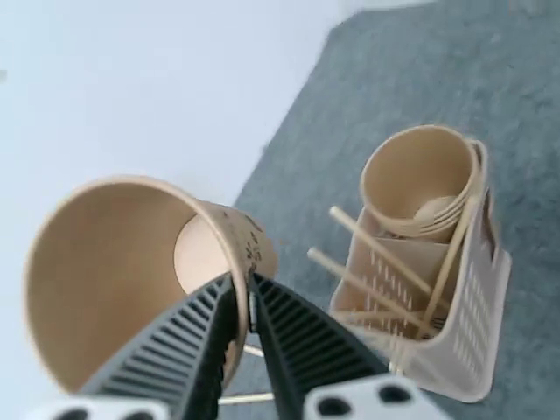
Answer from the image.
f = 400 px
Need depth of the pale stick seen at (237, 399) from the camera. Round it.
40 centimeters.

When you look at this picture and think about how far things are from the camera, which would you say is nearer, the paper cup seen at (113, 271) or the surface at (542, 199)?
The paper cup seen at (113, 271).

camera to the surface at (119, 139) distance pls
Round it.
49 centimeters.

